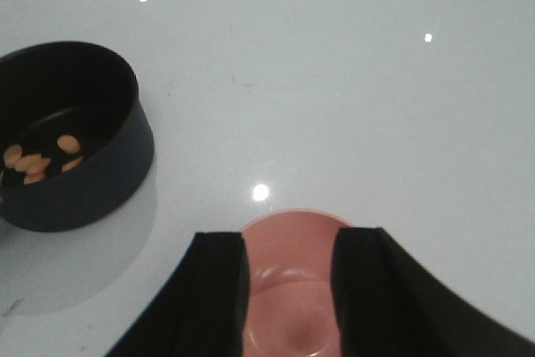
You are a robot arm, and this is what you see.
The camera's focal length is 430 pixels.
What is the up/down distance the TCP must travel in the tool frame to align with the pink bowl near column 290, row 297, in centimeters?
down 16.3
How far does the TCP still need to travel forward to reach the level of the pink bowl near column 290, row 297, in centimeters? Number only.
18.2
